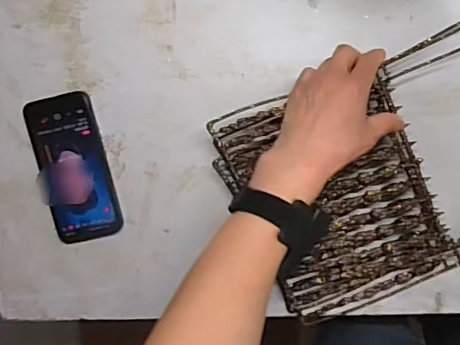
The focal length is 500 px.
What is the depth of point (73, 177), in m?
0.565
